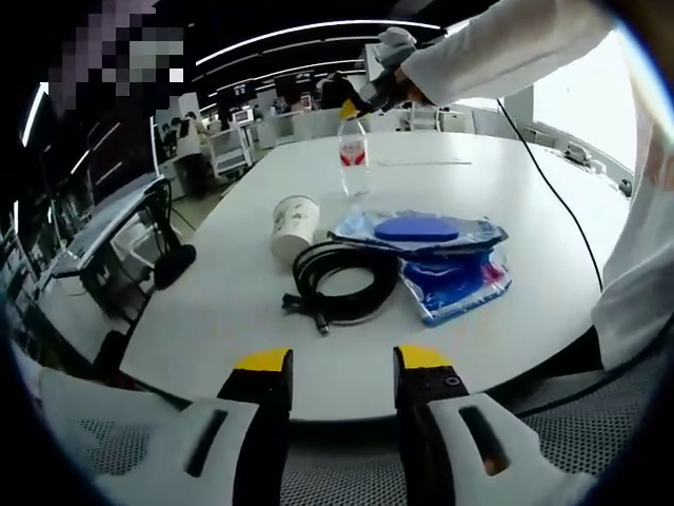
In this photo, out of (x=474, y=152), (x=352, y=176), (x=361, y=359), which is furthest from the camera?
(x=474, y=152)

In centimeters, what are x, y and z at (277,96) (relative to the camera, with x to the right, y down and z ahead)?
(-99.6, -232.4, 267.1)

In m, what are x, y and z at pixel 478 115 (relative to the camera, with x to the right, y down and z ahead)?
(0.971, -0.968, 1.159)

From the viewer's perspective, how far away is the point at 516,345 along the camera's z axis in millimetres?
156

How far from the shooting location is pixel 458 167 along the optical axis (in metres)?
0.54

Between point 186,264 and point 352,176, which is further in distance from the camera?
point 352,176

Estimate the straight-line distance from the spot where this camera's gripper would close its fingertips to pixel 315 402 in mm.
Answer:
83

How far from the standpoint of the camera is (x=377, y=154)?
2.226ft

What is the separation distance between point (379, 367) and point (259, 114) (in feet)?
13.04

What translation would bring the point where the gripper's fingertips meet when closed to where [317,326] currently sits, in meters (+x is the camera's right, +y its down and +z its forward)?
(-0.023, 0.024, 0.085)

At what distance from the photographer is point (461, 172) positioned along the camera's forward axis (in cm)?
50.7

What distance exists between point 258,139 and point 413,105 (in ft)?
10.01

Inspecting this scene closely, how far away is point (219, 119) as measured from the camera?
7.725 ft

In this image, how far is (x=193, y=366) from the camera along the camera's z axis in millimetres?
177

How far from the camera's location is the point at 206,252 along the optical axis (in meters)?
0.35

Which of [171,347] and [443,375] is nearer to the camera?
[443,375]

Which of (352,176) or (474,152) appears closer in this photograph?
(352,176)

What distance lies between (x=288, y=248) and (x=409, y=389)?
0.735 feet

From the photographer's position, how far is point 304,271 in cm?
25.3

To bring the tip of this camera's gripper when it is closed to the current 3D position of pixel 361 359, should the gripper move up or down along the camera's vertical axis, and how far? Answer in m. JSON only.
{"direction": "down", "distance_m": 0.047}

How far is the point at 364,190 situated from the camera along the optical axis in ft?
1.36

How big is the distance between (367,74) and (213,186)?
14.581 feet

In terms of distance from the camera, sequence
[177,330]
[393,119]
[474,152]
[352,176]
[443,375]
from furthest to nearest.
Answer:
1. [393,119]
2. [474,152]
3. [352,176]
4. [177,330]
5. [443,375]

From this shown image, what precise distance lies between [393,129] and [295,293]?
335.6 cm

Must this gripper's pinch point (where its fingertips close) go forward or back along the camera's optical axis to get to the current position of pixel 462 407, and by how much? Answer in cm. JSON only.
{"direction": "back", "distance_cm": 7.3}

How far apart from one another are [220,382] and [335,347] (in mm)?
122

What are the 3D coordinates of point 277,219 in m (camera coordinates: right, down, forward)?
(-0.088, -0.041, 0.288)
